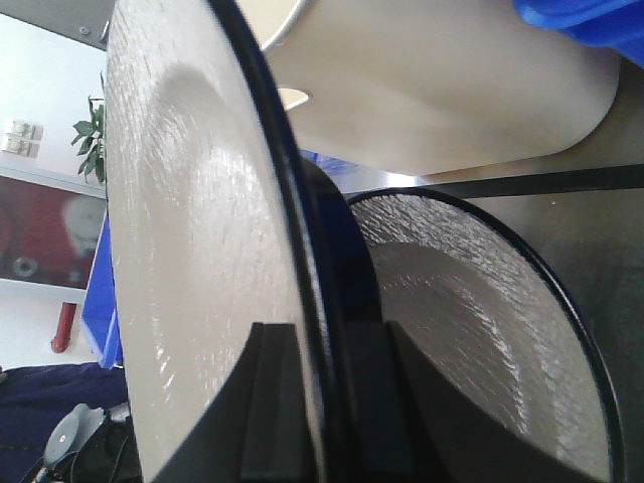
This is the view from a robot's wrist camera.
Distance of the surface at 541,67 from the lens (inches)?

10.3

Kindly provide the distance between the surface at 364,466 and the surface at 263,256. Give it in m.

0.088

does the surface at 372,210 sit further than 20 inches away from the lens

nope

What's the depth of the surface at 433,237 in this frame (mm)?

251

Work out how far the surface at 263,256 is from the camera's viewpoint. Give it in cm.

15.2

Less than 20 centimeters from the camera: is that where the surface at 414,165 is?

nope

